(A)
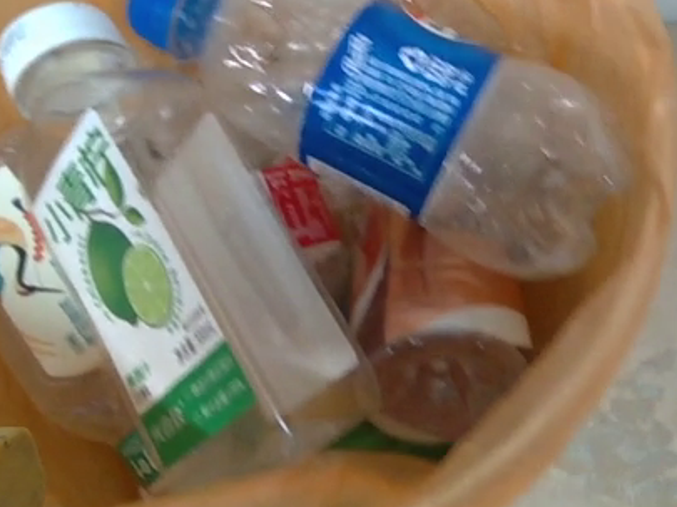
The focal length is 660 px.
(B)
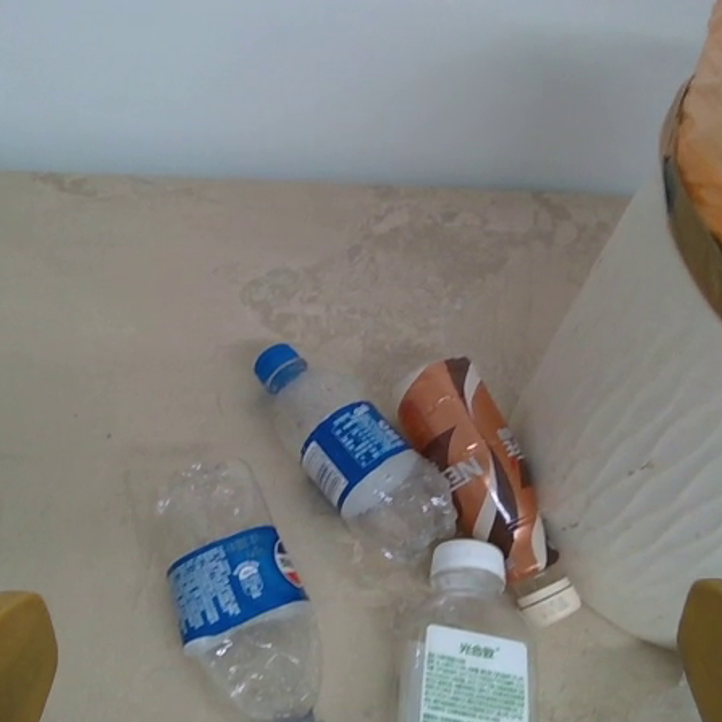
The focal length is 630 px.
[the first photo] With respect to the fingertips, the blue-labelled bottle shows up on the right side of the frame.
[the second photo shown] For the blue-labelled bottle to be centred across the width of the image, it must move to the right.
